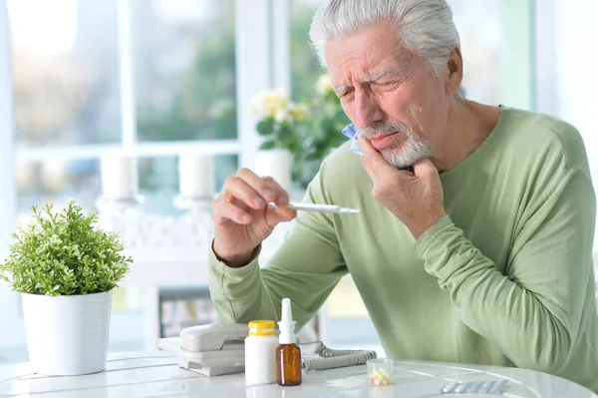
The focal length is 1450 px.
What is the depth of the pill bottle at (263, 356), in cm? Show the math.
Edge pixels: (260, 320), (260, 385)
Physical size parallel to the image plane ≈ 7.9 cm
Apparent size = 385 - 320 = 65 px
Distance = focal length * physical size / apparent size = 1450 * 7.9 / 65 = 176.2 cm
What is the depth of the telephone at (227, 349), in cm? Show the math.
Edge pixels: (177, 359), (373, 351)
Physical size parallel to the image plane ≈ 24.8 cm
Apparent size = sqrt((373 - 177)^2 + (359 - 351)^2) = 196 px
Distance = focal length * physical size / apparent size = 1450 * 24.8 / 196 = 183.5 cm
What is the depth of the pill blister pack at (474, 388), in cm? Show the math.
Edge pixels: (443, 387), (507, 387)
Physical size parallel to the image plane ≈ 7.5 cm
Apparent size = 507 - 443 = 64 px
Distance = focal length * physical size / apparent size = 1450 * 7.5 / 64 = 169.9 cm
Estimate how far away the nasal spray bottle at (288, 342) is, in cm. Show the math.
Edge pixels: (289, 298), (289, 386)
Physical size parallel to the image plane ≈ 10.5 cm
Apparent size = 386 - 298 = 88 px
Distance = focal length * physical size / apparent size = 1450 * 10.5 / 88 = 173.0 cm
